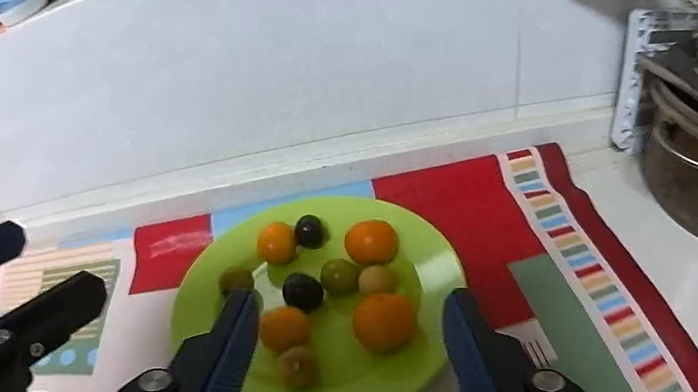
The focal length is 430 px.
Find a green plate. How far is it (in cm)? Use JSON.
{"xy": [361, 386], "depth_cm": 24.7}
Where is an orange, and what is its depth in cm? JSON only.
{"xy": [384, 320], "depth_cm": 26.0}
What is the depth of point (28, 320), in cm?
9.9
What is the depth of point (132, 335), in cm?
30.9
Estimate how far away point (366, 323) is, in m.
0.264
